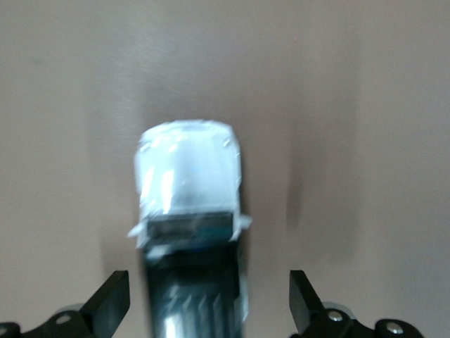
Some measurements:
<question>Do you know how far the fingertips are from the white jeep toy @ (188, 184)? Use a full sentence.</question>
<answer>The white jeep toy @ (188, 184) lies roughly 2.3 inches from the fingertips.</answer>
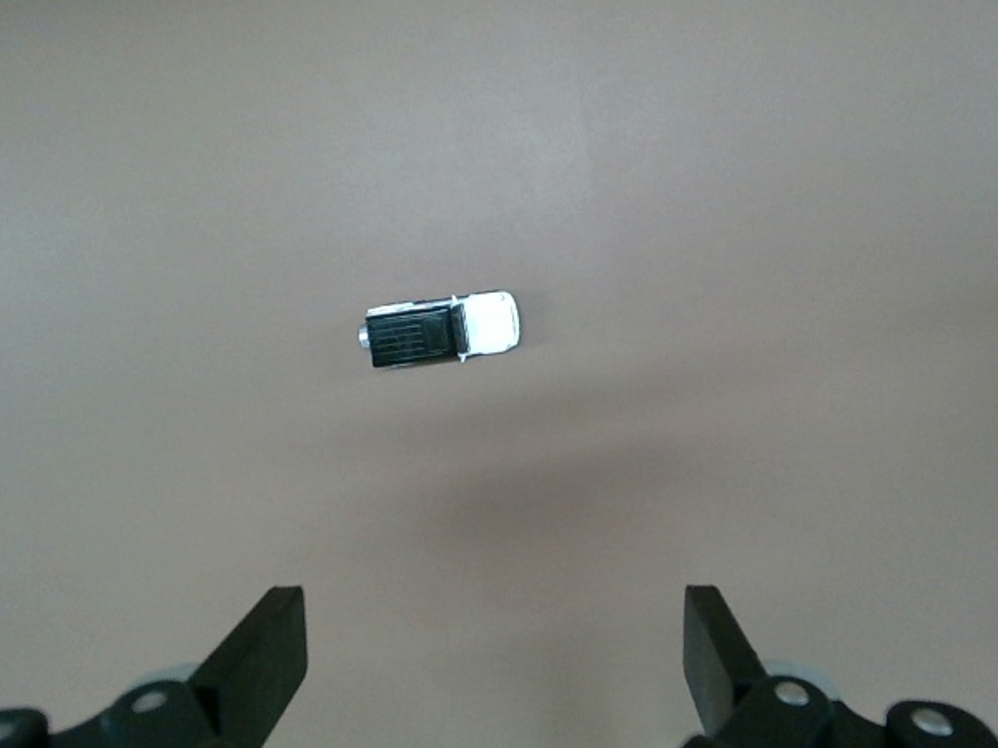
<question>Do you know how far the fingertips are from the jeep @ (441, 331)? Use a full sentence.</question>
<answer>The jeep @ (441, 331) lies roughly 14.9 inches from the fingertips.</answer>
